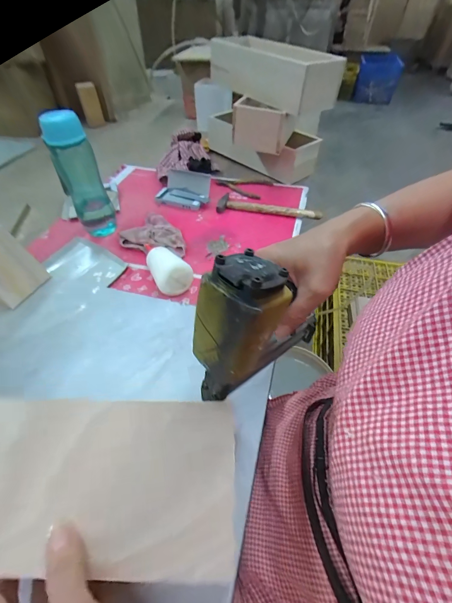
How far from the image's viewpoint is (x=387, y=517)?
13.8 cm

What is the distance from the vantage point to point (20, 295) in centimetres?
48.9

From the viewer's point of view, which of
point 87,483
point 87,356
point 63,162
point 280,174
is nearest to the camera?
point 87,483

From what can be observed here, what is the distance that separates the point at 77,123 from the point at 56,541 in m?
0.590

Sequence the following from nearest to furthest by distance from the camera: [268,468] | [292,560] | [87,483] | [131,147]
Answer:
1. [87,483]
2. [292,560]
3. [268,468]
4. [131,147]

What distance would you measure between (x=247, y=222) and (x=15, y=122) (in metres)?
0.968

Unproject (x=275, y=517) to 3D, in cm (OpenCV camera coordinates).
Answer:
(5.2, 22.8, 30.4)

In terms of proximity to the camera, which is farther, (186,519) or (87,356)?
(87,356)

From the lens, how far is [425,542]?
122 millimetres

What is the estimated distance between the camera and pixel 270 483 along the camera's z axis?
328 millimetres

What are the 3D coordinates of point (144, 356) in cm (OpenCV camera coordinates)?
(-11.9, 8.0, 41.8)

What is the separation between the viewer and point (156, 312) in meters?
0.476

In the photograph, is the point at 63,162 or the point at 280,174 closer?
the point at 63,162

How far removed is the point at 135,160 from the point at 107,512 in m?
1.329

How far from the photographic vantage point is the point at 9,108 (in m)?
0.984

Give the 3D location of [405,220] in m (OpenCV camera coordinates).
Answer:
(0.189, -0.085, 0.303)

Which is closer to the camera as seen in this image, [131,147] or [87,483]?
[87,483]

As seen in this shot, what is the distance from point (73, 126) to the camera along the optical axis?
50.6 centimetres

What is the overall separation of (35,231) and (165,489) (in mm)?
718

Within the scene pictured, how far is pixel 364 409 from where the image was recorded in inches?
7.01

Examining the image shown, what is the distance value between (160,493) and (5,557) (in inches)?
4.39

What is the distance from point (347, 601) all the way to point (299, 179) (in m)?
0.844

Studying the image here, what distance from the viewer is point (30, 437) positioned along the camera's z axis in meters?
0.254
